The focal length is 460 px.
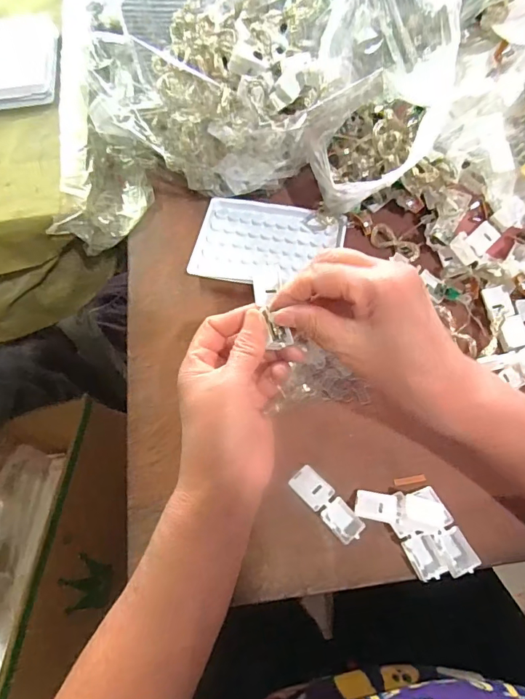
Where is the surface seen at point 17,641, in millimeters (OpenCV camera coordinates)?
(-259, 309, 484)

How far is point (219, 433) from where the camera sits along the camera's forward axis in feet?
0.872

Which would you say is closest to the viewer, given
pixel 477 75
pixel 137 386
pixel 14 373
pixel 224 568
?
pixel 224 568

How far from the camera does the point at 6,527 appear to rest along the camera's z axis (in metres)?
0.778

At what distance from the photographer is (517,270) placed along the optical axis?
1.222ft

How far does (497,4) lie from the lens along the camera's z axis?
40.1 centimetres

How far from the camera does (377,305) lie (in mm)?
250

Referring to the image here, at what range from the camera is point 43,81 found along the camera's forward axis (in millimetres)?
469

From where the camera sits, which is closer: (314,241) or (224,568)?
(224,568)

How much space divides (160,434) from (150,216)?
0.219 meters

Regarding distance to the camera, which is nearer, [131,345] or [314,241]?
[131,345]

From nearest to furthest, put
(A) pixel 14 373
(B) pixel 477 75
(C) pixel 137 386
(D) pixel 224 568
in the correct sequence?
(D) pixel 224 568, (C) pixel 137 386, (B) pixel 477 75, (A) pixel 14 373

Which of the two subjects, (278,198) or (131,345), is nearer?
(131,345)

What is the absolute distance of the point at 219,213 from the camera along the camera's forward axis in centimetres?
44.1

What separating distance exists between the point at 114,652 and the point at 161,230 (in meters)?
0.334

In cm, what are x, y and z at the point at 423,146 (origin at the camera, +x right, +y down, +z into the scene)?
(12.4, -15.7, 35.3)

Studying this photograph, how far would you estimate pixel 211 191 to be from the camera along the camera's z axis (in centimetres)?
44.3

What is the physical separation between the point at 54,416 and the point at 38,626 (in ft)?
1.318

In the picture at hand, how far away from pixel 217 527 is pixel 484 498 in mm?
187

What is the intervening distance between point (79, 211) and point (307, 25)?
0.958 feet

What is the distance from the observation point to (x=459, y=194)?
40.9 cm

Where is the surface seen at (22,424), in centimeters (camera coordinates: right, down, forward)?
(-41.9, 13.1, 79.9)

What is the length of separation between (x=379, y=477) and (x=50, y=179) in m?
0.385
